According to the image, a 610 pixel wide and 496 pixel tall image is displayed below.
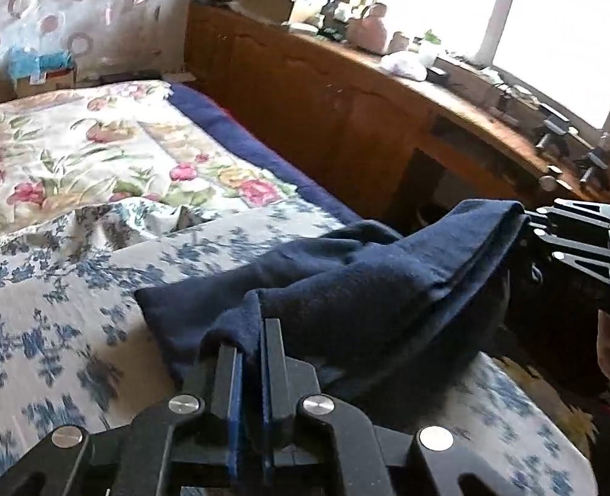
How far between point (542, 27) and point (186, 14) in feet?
5.769

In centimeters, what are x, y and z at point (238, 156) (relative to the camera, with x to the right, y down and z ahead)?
(-16.8, -23.6, 95.8)

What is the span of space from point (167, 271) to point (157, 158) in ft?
2.146

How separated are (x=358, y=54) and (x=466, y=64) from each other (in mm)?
474

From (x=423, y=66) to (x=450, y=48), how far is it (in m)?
0.253

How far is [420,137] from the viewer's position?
4.049ft

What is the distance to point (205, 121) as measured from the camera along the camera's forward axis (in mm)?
1069

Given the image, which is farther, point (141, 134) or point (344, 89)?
point (344, 89)

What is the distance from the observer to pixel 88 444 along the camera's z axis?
60mm

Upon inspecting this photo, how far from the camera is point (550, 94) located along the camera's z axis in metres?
1.255

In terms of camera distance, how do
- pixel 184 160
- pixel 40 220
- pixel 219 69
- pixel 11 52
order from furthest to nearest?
pixel 219 69 > pixel 11 52 > pixel 184 160 > pixel 40 220

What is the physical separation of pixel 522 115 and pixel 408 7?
748 mm

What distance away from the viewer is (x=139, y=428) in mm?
67

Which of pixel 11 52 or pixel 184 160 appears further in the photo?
pixel 11 52

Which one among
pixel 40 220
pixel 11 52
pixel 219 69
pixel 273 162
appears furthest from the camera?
pixel 219 69

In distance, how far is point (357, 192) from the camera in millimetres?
1474

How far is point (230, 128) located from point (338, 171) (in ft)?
1.778

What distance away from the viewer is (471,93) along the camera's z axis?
1.362 metres

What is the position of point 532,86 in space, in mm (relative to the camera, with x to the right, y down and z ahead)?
(978, -655, 1285)

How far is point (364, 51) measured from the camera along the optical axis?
1.464 metres

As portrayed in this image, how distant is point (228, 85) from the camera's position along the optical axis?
1725 mm

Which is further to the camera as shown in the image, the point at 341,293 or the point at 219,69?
the point at 219,69

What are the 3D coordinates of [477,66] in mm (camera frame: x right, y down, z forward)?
(770, -765, 1395)
